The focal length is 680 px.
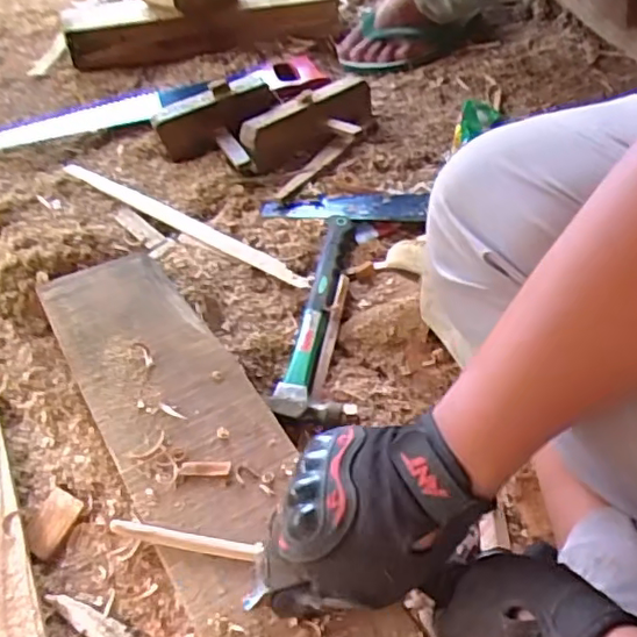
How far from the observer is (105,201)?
0.780 meters

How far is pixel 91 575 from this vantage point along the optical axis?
52.3 cm

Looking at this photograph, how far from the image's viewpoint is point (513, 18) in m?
1.080

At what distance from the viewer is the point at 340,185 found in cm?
79.2

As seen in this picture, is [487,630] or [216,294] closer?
[487,630]

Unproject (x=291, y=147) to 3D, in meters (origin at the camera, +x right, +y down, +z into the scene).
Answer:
(-0.033, -0.210, 0.825)

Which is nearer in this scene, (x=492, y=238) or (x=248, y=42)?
(x=492, y=238)

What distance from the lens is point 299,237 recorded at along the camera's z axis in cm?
73.6

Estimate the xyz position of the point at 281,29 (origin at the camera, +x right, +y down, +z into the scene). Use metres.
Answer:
(-0.056, -0.445, 1.040)

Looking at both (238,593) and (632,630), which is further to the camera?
(238,593)

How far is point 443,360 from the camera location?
0.628m

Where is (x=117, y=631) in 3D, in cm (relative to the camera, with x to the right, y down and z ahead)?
(-14.6, 22.8, 49.2)

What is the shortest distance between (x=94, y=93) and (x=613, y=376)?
853 millimetres

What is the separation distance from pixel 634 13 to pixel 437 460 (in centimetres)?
77.0

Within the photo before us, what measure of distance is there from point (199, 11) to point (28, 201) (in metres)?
0.429

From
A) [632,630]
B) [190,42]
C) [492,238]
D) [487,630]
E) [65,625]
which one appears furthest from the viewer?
[190,42]

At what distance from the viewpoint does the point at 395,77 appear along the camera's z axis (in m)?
0.996

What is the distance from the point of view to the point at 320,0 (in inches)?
42.03

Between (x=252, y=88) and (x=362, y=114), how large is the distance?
157 millimetres

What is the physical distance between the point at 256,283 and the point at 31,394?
236 mm

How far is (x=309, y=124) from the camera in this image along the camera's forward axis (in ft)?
2.735

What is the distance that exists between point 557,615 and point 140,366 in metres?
0.371

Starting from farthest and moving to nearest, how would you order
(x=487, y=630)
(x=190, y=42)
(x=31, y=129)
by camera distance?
(x=190, y=42)
(x=31, y=129)
(x=487, y=630)
